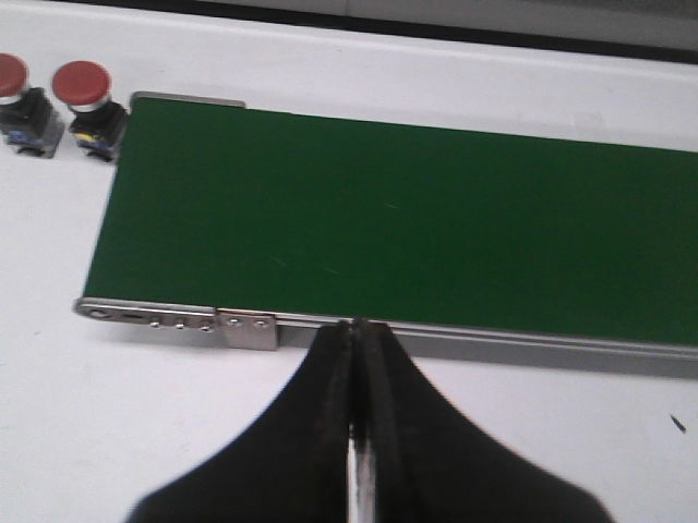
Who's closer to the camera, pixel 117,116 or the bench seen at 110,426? The bench seen at 110,426, by the look of it.
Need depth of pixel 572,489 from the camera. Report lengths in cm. I'd say 6.0 cm.
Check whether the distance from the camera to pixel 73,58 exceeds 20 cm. Yep.
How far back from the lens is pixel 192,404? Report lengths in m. Roughly 0.351 m.
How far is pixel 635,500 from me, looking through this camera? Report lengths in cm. It's roughly 35.1 cm from the lens.
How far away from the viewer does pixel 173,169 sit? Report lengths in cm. 35.2 cm from the camera.
